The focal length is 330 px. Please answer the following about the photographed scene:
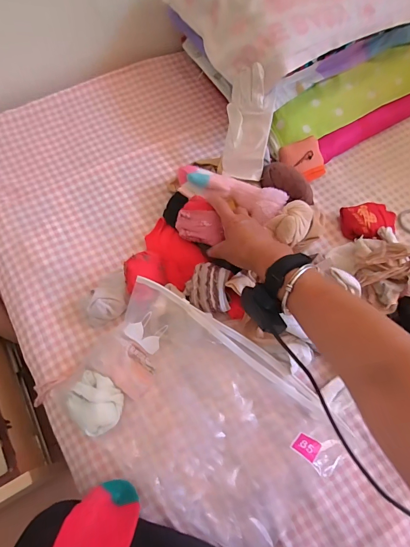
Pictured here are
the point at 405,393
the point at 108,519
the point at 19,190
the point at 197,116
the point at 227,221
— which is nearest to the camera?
the point at 405,393

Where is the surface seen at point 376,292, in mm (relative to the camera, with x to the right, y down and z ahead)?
(262, 29, 506)

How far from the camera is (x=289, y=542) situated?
1.418ft

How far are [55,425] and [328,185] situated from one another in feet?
2.059

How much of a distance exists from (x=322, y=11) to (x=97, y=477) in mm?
777

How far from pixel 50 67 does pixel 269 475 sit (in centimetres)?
82.4

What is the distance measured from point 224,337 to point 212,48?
20.06 inches

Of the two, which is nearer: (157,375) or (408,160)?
(157,375)

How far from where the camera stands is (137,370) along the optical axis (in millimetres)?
476

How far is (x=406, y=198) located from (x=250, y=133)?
332 mm

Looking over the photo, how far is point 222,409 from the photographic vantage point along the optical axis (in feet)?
1.552

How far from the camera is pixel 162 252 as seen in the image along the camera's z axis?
0.560m

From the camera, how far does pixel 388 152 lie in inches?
27.01

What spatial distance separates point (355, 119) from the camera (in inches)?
25.89

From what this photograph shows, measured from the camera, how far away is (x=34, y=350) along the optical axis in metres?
0.516

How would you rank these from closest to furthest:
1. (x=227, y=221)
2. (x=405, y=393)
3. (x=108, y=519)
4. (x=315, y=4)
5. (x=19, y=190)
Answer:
(x=405, y=393) → (x=108, y=519) → (x=227, y=221) → (x=315, y=4) → (x=19, y=190)

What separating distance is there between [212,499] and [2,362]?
477 mm

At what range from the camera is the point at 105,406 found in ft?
1.467

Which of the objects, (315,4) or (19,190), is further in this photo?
(19,190)

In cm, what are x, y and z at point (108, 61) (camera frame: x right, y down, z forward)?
(-20.3, -44.4, 69.6)

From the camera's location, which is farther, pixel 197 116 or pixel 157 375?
pixel 197 116

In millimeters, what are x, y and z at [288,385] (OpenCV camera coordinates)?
(119, 159, 472)

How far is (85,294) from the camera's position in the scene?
0.546 meters
